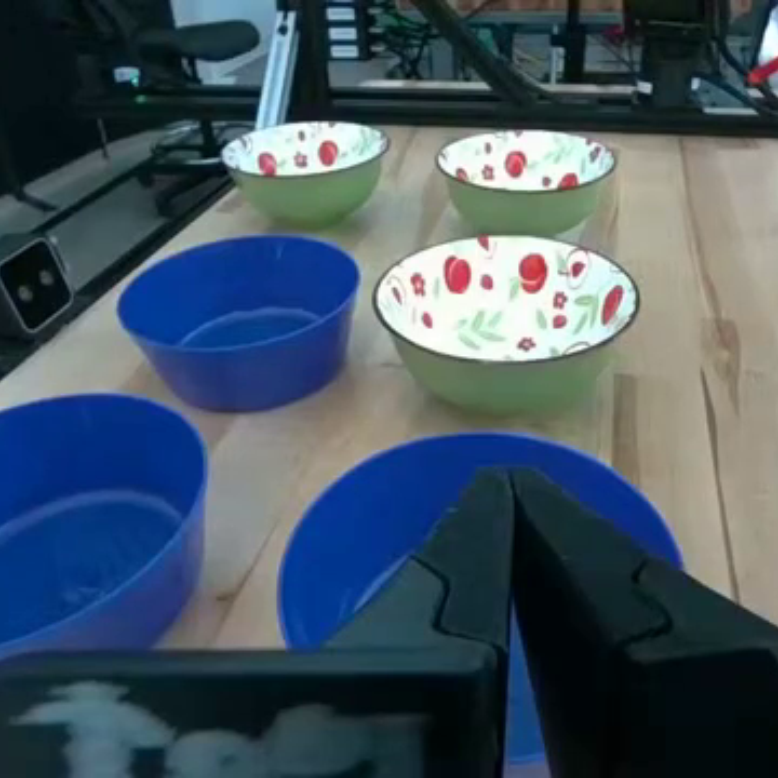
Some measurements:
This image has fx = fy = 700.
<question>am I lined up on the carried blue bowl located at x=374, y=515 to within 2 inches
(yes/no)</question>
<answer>No</answer>
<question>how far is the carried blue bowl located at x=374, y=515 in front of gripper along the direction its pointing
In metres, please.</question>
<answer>0.114 metres</answer>
